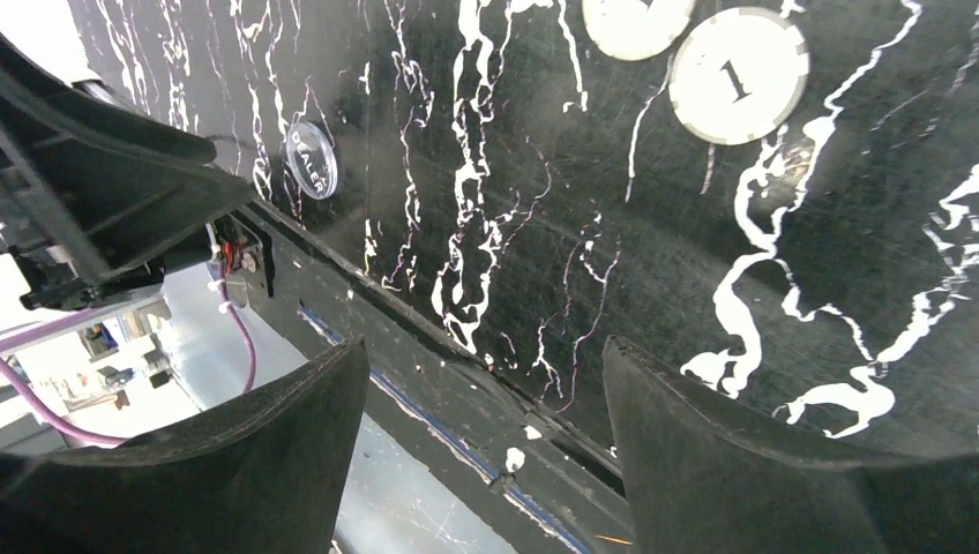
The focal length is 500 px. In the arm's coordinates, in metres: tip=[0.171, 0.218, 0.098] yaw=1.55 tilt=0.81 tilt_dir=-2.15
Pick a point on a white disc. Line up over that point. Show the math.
White disc: at (739, 74)
Where the gripper would land: (622, 255)
Gap right in the picture ≈ 0.032 m
Gap up in the picture ≈ 0.073 m
Picture right, in the arm's axes = (cos(yaw), sin(yaw)) = (cos(1.55), sin(1.55)) = (0.021, 1.000)
Picture up, in the arm's axes = (-sin(yaw), cos(yaw)) = (-1.000, 0.021)
Move = gap right · picture right + gap up · picture up = 0.032 · (0.021, 1.000) + 0.073 · (-1.000, 0.021) = (-0.072, 0.034) m
Goal = tip + move = (0.171, 0.218) + (-0.072, 0.034) = (0.099, 0.252) m
Length of the move = √((-0.072)² + 0.034²) = 0.080 m
Lined up before moving (within 0.02 m)? 0.080 ≥ 0.02, so no
